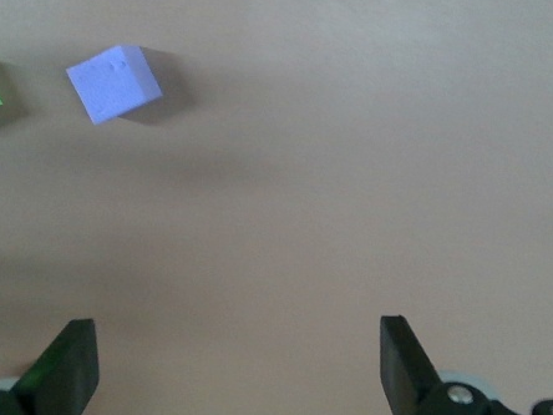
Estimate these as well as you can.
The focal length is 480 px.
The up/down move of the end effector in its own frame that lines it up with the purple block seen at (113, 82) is nine centimetres up.
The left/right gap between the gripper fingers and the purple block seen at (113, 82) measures fourteen centimetres left.
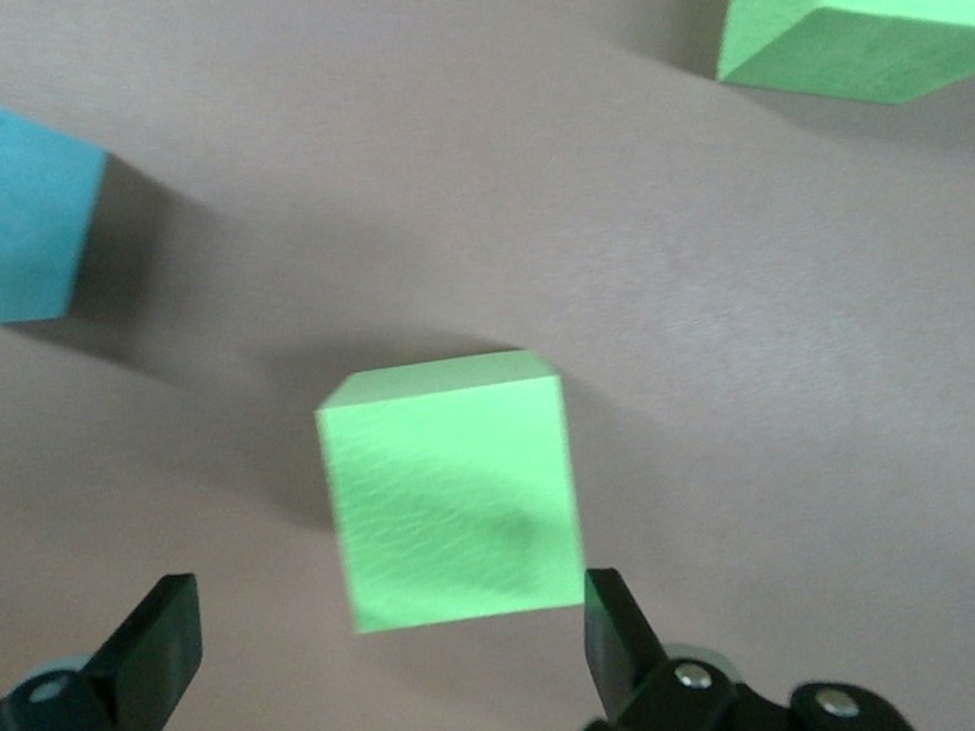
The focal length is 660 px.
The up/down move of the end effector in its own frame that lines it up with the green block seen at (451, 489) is two centimetres up.
